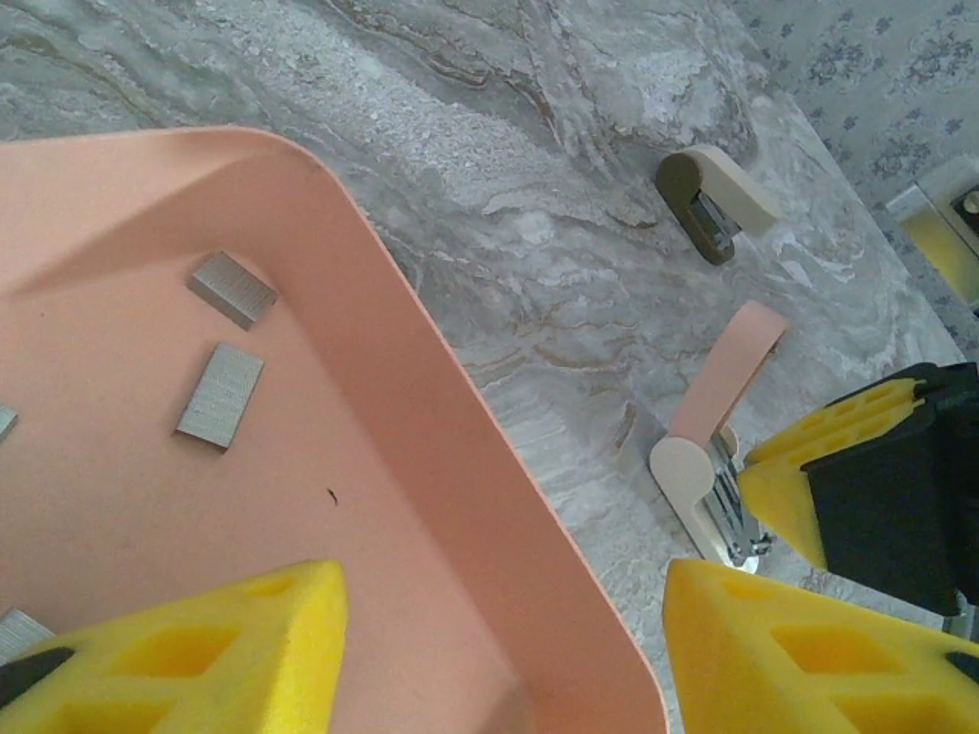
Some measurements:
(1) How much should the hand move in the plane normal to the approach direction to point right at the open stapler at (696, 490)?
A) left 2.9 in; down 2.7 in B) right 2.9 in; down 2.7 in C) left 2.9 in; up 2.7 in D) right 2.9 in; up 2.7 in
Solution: B
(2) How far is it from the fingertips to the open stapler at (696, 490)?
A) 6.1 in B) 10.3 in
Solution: A
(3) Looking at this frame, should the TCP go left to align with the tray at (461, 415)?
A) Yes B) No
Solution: A
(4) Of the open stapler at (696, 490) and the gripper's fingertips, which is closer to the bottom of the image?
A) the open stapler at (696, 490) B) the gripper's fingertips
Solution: B
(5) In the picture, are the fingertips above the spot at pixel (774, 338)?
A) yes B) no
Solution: B
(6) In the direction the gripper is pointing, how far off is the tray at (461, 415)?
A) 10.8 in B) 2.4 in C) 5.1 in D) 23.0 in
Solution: B
